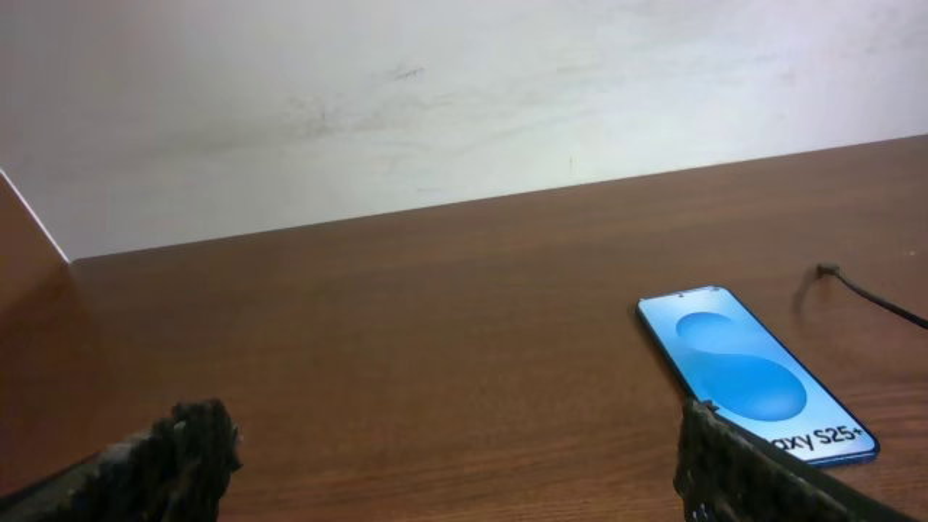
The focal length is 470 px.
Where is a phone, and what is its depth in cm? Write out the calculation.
Location: (740, 370)
Edges: (663, 296), (831, 464)
Span in pixels = √((831 − 663)² + (464 − 296)²) = 238 px
True span ≈ 15.6 cm
Distance = focal length × true span ÷ span in pixels = 470 × 15.6 ÷ 238 = 30.8 cm
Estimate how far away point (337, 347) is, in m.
0.402
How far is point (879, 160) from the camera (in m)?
0.558
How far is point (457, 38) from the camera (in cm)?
52.9
